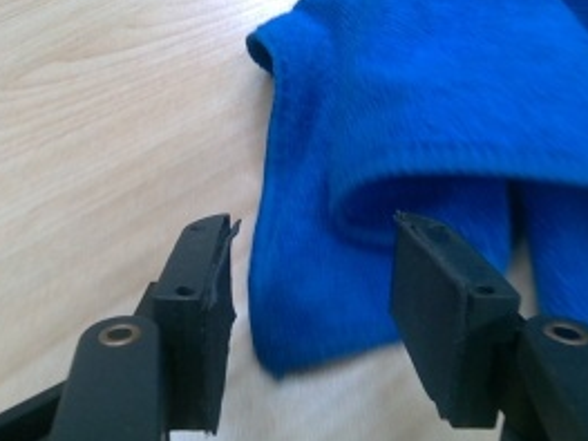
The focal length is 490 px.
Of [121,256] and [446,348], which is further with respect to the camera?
[121,256]

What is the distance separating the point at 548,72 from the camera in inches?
5.09

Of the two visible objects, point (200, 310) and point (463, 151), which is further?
point (463, 151)

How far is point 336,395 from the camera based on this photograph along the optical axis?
0.12 meters

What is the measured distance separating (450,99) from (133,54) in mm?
123

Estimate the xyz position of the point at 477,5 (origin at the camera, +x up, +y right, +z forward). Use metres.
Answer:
(0.066, 0.056, 0.154)

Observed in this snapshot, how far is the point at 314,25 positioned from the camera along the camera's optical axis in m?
0.17

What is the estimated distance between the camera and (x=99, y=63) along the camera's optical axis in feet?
0.60

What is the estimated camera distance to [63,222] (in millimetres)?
147

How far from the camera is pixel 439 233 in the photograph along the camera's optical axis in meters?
0.09

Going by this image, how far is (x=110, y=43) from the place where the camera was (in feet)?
0.61

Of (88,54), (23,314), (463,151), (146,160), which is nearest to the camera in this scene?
(463,151)

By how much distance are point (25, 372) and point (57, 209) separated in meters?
0.05

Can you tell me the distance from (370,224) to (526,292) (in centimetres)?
5.0

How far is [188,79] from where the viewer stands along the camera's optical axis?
17.7 cm

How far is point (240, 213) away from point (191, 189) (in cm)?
1.9

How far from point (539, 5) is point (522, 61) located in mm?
32

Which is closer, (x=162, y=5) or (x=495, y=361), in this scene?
(x=495, y=361)

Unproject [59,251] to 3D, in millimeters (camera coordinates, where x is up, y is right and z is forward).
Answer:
(-9, -71, 142)

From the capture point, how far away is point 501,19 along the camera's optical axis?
14.8 centimetres

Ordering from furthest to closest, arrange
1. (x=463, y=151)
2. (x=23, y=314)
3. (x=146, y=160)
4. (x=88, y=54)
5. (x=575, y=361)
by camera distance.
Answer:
(x=88, y=54) > (x=146, y=160) > (x=23, y=314) > (x=463, y=151) > (x=575, y=361)

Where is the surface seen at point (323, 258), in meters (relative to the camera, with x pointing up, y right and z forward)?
(-0.010, 0.007, 0.131)

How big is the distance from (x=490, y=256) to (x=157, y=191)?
0.10m
